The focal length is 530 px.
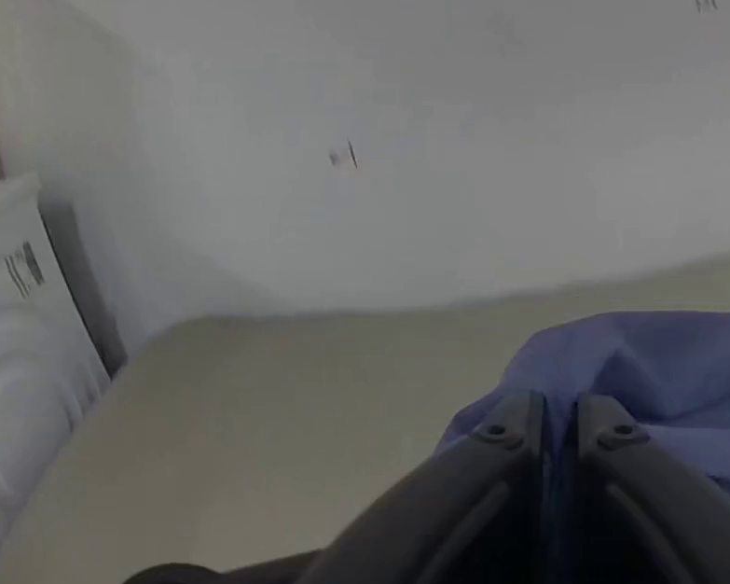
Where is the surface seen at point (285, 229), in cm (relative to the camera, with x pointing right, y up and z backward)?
(-14.6, 10.6, -96.9)

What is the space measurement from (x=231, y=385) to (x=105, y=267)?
490 millimetres

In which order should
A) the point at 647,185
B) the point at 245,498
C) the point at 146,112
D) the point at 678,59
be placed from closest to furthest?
the point at 245,498 < the point at 678,59 < the point at 647,185 < the point at 146,112

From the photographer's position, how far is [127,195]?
1.009 meters

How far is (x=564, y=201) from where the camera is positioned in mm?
845

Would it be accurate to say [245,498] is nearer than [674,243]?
Yes

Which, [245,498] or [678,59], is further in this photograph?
[678,59]

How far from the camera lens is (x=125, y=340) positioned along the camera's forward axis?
118.7 cm

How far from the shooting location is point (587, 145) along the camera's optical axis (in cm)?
79.3

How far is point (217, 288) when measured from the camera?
105.8cm

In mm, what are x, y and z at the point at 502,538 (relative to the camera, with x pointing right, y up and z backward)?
(20, -43, -84)

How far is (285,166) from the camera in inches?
35.92

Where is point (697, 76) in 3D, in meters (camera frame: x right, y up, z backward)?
(0.539, 0.355, -0.697)

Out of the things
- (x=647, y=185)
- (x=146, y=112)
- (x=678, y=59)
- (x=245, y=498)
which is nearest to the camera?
(x=245, y=498)

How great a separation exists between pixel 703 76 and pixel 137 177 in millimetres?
1058

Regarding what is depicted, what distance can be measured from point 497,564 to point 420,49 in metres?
0.814

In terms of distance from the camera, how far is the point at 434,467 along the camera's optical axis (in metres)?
0.091

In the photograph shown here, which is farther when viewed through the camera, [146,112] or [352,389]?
[146,112]

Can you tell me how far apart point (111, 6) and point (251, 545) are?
34.56 inches

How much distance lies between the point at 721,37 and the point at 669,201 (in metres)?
0.312

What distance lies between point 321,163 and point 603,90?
1.617 feet

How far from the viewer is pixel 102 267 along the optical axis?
110.5 centimetres

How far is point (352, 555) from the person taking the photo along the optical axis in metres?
0.071
